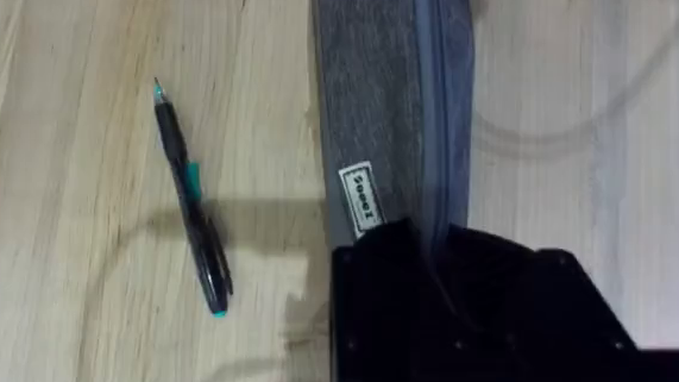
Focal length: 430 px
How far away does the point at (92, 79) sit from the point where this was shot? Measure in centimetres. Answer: The distance from the camera to the point at (92, 79) comes out to 26.3 centimetres.
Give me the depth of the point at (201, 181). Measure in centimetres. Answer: From the viewpoint of this photo, the point at (201, 181) is 25.9 centimetres away.
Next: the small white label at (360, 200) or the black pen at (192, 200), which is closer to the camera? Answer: Of the small white label at (360, 200) and the black pen at (192, 200), nearest the camera position is the small white label.
